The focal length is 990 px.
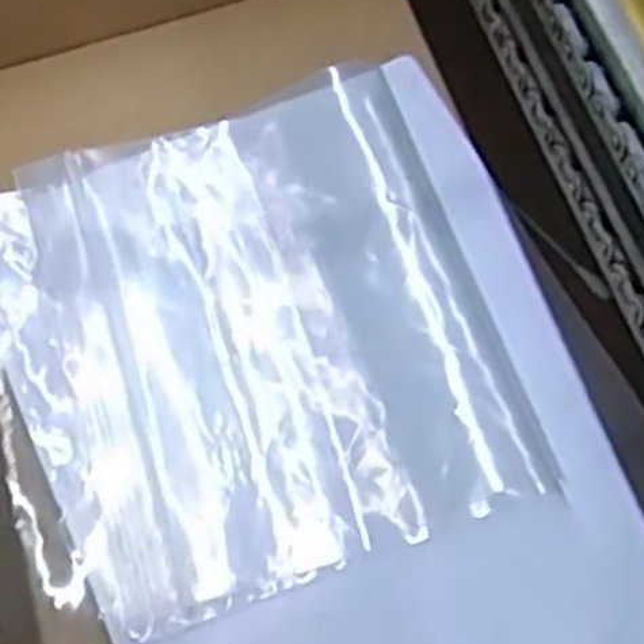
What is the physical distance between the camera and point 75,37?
36.0 cm

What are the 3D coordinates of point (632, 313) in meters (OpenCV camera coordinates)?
(0.077, -0.002, 0.242)

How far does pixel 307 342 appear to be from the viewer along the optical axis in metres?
0.304

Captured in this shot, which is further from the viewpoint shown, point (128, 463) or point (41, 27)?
point (41, 27)

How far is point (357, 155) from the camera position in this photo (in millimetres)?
326

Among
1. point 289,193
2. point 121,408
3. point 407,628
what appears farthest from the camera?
point 289,193

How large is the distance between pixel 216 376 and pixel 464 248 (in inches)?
3.41

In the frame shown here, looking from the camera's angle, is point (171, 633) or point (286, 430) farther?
point (286, 430)

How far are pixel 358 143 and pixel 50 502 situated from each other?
14.8 centimetres

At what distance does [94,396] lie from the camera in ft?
0.956

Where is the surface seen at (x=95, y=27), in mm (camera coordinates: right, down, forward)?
(-80, -104, 360)

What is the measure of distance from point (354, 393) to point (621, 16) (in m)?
0.129

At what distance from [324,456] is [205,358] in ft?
0.156

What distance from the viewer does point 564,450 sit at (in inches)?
11.30

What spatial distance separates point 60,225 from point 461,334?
0.426 feet

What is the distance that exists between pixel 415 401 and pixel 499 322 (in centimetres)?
3.9

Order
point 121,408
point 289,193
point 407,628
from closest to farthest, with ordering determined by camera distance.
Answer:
point 407,628 → point 121,408 → point 289,193

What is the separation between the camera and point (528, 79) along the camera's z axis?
0.269 m

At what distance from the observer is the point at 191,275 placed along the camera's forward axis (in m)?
0.313

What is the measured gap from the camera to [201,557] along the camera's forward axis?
276 mm

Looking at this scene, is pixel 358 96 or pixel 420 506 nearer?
pixel 420 506

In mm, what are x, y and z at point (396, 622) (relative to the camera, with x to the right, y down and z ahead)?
(20, 81, 265)

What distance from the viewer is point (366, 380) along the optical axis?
0.296 metres
